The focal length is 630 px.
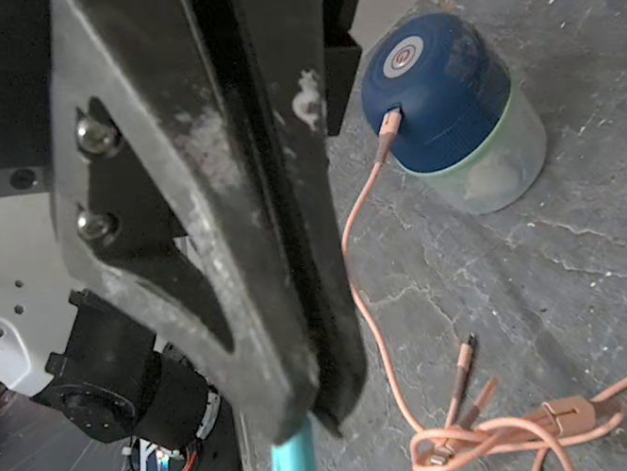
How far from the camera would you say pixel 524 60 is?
477 mm

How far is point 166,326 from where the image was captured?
117mm

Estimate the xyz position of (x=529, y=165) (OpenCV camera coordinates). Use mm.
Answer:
(139, -42, 407)

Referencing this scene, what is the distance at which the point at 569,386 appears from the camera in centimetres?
34.0

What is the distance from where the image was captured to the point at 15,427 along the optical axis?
79.8 centimetres

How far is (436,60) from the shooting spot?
0.364 m

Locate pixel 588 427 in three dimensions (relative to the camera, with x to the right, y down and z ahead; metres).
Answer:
(0.134, 0.087, 0.309)

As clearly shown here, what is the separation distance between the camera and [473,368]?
385 millimetres

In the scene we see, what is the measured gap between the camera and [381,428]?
41.4 centimetres

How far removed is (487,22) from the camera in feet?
1.738

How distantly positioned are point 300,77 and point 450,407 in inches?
11.97

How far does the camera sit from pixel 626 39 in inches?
16.47

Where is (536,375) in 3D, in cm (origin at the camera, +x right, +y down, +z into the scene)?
(12.4, 7.3, 35.5)

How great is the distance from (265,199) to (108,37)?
0.036m
